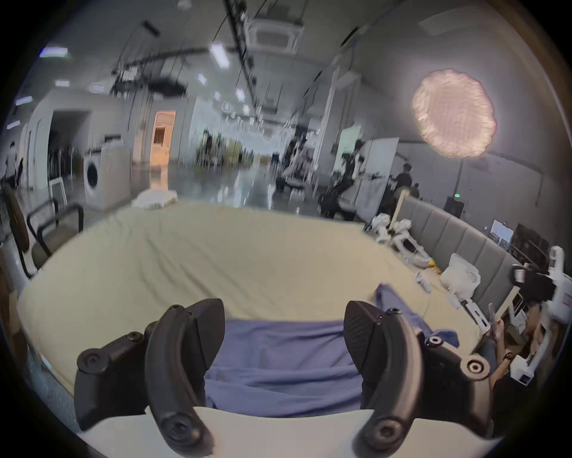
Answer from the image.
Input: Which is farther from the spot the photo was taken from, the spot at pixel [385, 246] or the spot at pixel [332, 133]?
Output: spot at pixel [332, 133]
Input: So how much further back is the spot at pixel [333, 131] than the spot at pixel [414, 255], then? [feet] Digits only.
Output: 14.6
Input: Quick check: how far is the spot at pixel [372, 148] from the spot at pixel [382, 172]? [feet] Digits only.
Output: 2.5
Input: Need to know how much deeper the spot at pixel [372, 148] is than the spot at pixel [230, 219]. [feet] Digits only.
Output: 7.2
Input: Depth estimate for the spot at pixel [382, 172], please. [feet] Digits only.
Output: 8.7
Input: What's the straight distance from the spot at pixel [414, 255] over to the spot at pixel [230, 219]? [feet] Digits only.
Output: 3.4
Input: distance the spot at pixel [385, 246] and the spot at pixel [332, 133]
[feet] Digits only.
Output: 18.6
